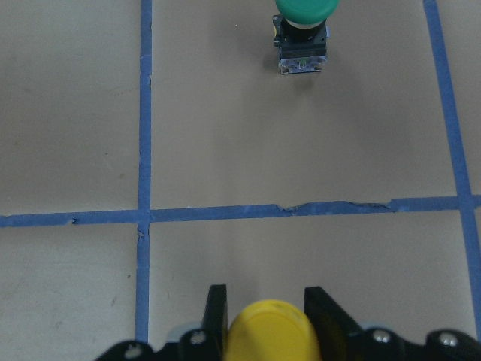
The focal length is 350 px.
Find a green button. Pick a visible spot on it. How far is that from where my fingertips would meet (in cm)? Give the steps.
Where the fingertips would meet: at (267, 306), depth: about 16.0 cm
Green button: at (301, 11), depth: about 20.4 cm
Forward = object depth - fingertip depth = 20.4 - 16.0 = 4.4 cm
Right of the fingertips: about 2.3 cm
Down from the fingertips: about -15.6 cm
Total distance = sqrt(forward^2 + right^2 + down^2) = sqrt(4.4^2 + 2.3^2 + (-15.6)^2) = 16.4 cm
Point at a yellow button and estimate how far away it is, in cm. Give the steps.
Location: (271, 331)
Opposite edges: (229, 330), (313, 330)
Span in the image = 313 - 229 = 84 px
Physical span: about 3.3 cm
Distance from the camera = focal length * physical span / span in the image = 350 * 3.3 / 84 = 13.8 cm
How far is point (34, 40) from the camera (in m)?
0.31
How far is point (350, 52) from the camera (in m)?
0.27
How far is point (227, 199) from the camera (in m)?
0.27
